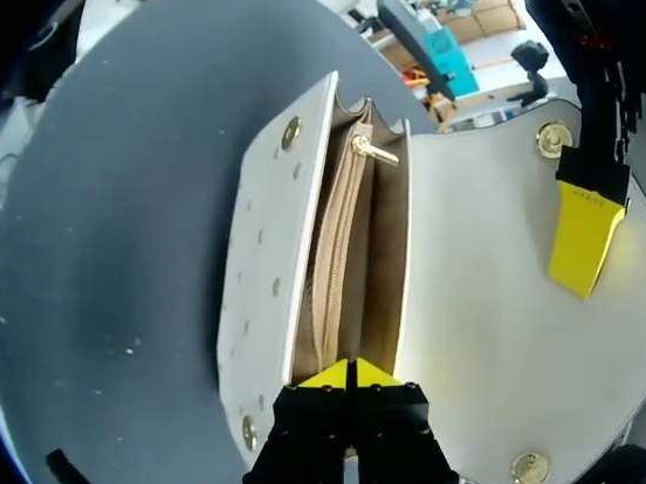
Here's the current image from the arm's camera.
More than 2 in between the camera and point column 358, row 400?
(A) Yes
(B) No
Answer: A
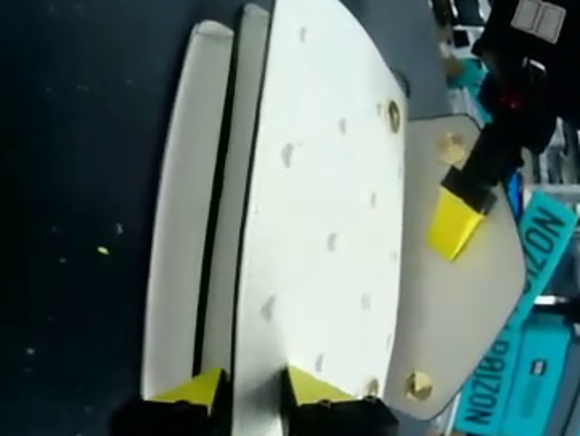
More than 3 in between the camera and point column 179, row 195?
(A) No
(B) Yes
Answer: B
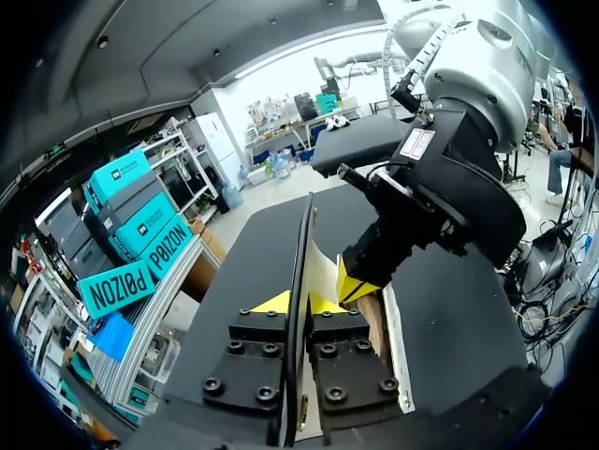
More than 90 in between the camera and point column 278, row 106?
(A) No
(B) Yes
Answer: B
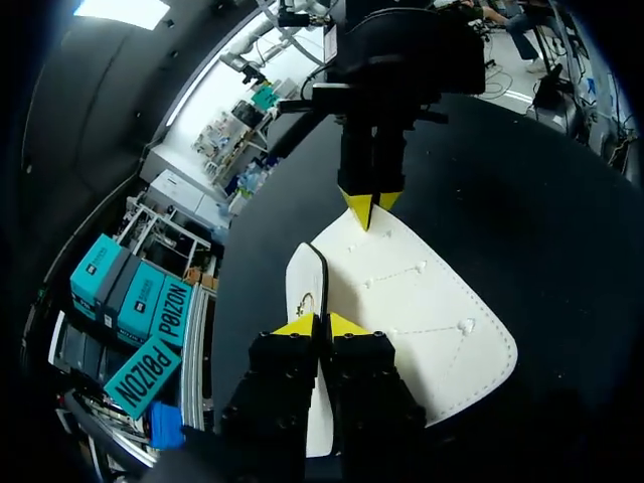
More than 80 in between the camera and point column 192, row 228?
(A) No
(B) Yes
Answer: B
